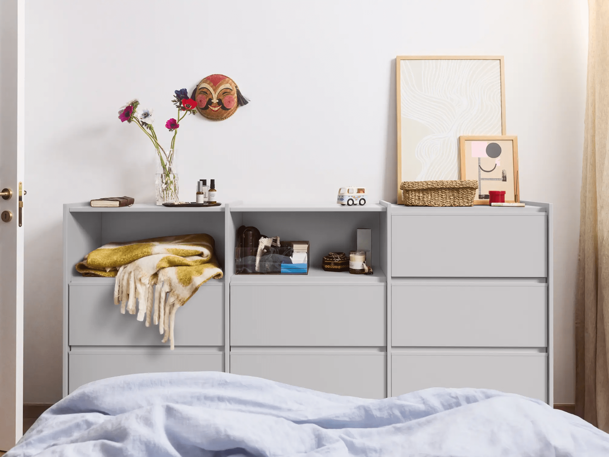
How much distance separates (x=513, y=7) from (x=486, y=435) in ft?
7.16

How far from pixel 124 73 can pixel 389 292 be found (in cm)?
168

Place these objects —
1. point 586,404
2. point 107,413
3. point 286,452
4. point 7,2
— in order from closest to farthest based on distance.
point 286,452 < point 107,413 < point 7,2 < point 586,404

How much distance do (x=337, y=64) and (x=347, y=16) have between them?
0.24 metres

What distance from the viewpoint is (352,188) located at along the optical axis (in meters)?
2.07

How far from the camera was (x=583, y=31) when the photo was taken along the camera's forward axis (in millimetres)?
2217

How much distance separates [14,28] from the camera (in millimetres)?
1807

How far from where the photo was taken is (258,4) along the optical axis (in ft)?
7.29

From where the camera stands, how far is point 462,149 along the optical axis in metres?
2.19

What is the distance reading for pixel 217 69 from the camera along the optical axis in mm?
2234

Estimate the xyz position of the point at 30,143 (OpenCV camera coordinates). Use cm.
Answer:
(-139, -43, 225)

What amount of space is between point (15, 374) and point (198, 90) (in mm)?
1504

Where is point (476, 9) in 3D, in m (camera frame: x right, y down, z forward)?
(0.86, -1.10, 2.22)

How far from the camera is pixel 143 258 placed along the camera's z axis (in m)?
1.85

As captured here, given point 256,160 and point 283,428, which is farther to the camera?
point 256,160

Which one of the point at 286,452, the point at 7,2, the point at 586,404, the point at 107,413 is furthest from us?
the point at 586,404

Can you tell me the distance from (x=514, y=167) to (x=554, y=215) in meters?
0.34

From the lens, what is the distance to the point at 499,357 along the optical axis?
1.84 m

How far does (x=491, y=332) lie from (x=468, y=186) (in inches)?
24.2

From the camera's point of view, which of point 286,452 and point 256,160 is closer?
point 286,452

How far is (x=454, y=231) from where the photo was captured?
1.85 meters

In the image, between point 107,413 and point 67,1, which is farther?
point 67,1

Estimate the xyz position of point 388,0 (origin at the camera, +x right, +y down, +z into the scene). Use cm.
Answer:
(42, -115, 222)
